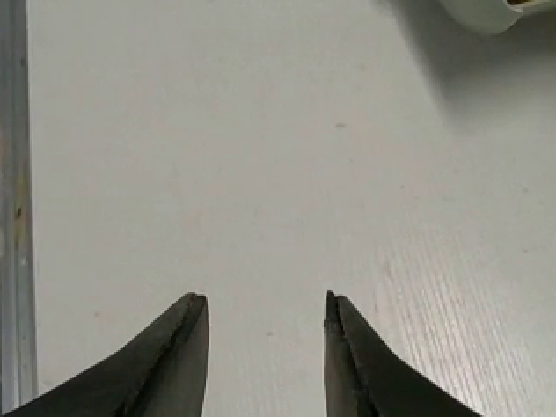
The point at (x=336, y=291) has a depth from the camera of 40.1 cm.
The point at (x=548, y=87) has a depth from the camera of 45.5 cm.
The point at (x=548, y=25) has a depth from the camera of 47.7 cm.
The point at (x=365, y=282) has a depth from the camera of 40.3 cm.
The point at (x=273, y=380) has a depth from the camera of 38.0 cm.
